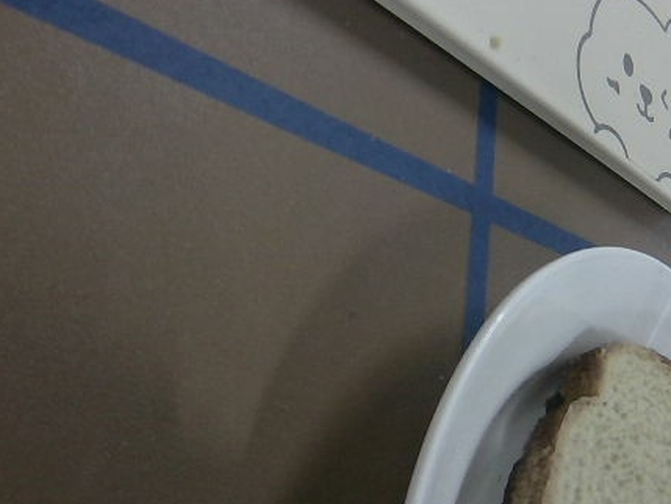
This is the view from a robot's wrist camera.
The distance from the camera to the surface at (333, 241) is 8 inches.
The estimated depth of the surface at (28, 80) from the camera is 6 inches.
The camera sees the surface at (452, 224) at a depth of 9 inches.
